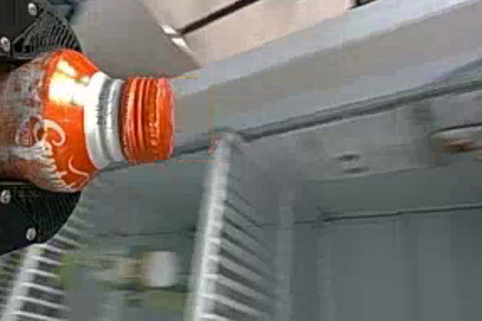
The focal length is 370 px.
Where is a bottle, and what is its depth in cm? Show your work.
Pixel: (37, 121)
Endpoints: (31, 61), (31, 182)
Apparent size = 182 - 61 = 121 px
Real size ≈ 4.4 cm
Distance = focal length · real size / apparent size = 370 · 4.4 / 121 = 13.5 cm
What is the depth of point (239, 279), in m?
0.379
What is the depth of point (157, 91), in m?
0.134
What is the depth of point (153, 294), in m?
0.549
